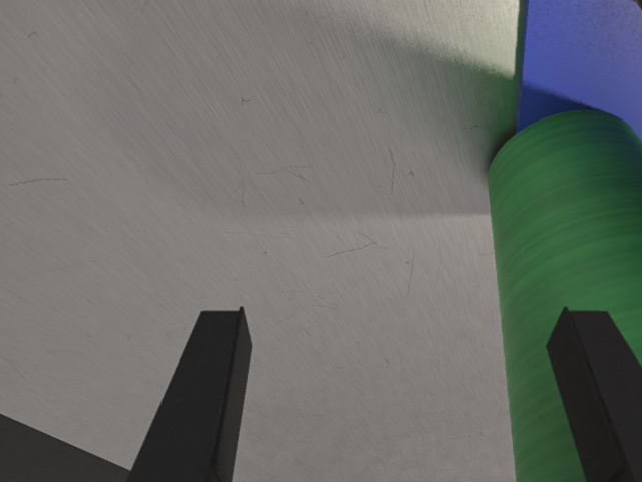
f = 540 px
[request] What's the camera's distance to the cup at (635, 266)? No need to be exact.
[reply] The cup at (635, 266) is at a depth of 12 cm.
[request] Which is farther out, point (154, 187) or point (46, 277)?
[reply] Seen from the camera, of point (154, 187) and point (46, 277) the further one is point (46, 277).
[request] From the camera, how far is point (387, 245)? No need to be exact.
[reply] The estimated depth of point (387, 245) from the camera is 22 cm.
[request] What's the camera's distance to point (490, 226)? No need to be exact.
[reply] The camera is separated from point (490, 226) by 21 cm.
